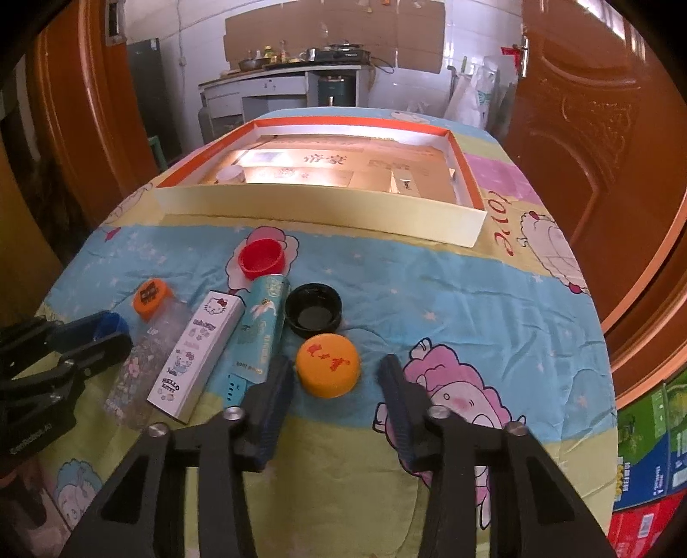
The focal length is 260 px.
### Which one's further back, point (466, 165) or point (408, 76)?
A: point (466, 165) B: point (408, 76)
B

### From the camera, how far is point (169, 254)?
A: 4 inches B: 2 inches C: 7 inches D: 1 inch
C

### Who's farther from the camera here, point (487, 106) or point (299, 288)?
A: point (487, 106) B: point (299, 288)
A

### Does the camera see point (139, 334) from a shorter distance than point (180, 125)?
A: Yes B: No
A

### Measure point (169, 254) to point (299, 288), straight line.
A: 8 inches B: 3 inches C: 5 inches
C

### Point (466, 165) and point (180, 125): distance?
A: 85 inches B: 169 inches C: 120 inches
C

